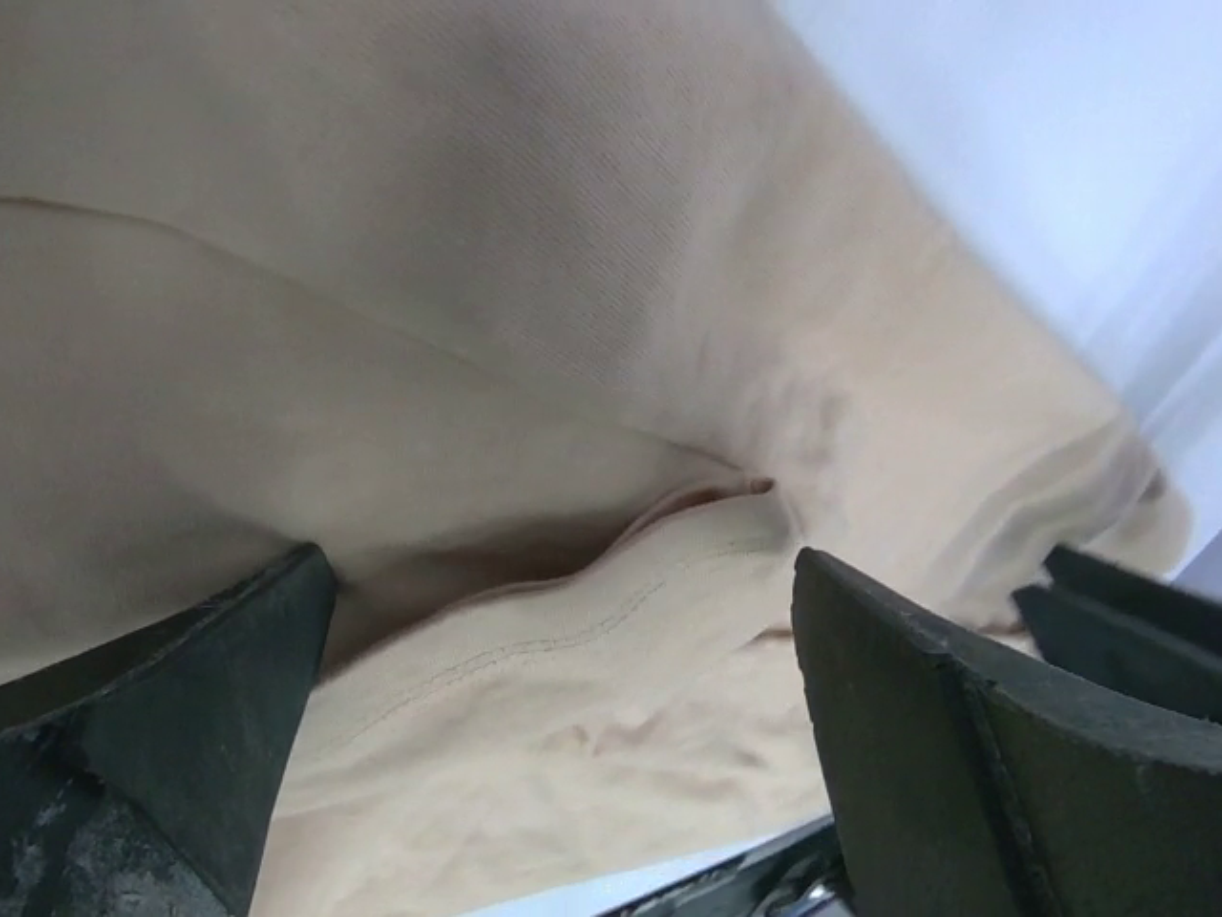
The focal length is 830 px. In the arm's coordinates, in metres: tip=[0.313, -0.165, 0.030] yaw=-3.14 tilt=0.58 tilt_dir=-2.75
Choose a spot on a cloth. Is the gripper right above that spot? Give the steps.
Cloth: at (474, 291)
Going straight down, the gripper lands at: (497, 496)
Offset right in the picture: about -0.003 m
Offset up in the picture: about 0.046 m
Picture right, in the arm's axes = (cos(yaw), sin(yaw)) = (cos(-3.14), sin(-3.14)) = (-1.000, -0.002)
Picture up, in the arm's axes = (-sin(yaw), cos(yaw)) = (0.002, -1.000)
Move = offset right * picture right + offset up * picture up = -0.003 * (-1.000, -0.002) + 0.046 * (0.002, -1.000) = (0.003, -0.046) m
New position = tip + move = (0.313, -0.165) + (0.003, -0.046) = (0.316, -0.211) m
Distance to move = sqrt(0.003^2 + (-0.046)^2) = 0.046 m
Lined up (within 0.02 m)? 0.046 >= 0.02, so no
